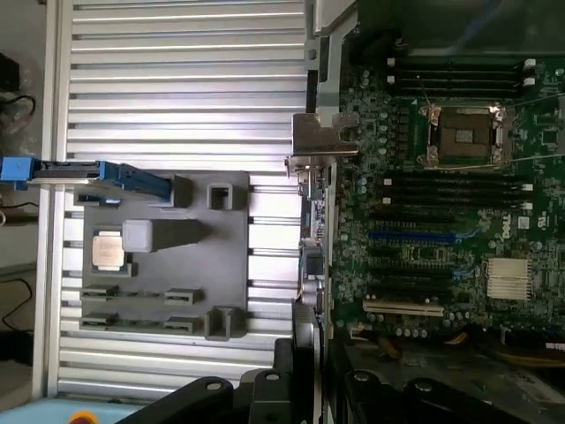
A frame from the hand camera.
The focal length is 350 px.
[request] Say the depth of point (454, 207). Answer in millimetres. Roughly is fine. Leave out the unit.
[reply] 388
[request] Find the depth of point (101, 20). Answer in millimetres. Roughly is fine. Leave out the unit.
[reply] 463
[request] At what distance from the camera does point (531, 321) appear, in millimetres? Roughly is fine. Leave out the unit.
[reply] 378
